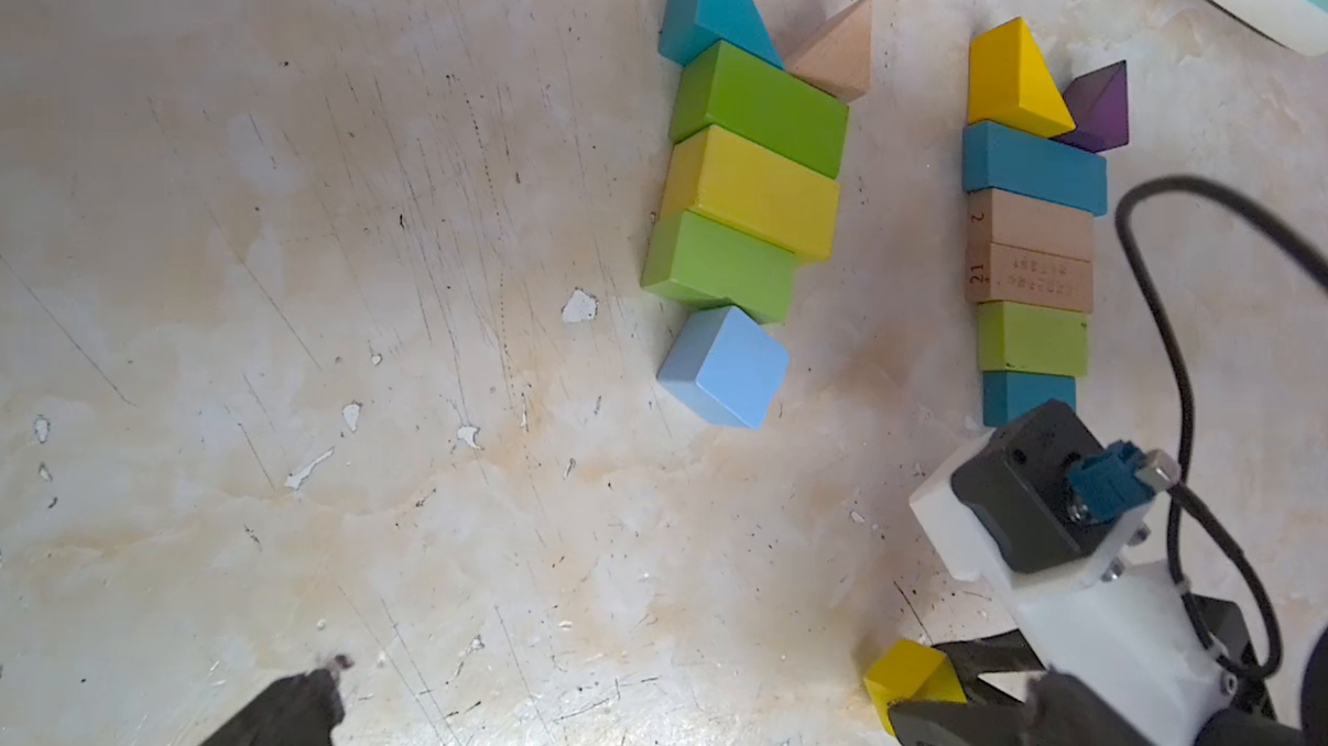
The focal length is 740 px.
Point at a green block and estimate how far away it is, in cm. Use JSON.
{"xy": [741, 95], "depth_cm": 26.4}
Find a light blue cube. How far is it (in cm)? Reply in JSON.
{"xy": [727, 365], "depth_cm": 25.2}
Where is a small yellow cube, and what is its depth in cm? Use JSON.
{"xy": [911, 672], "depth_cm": 29.4}
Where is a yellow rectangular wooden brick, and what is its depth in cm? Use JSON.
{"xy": [735, 182], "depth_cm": 26.0}
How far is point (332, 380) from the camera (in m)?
0.22
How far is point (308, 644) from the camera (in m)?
0.21
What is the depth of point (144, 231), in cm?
20.4
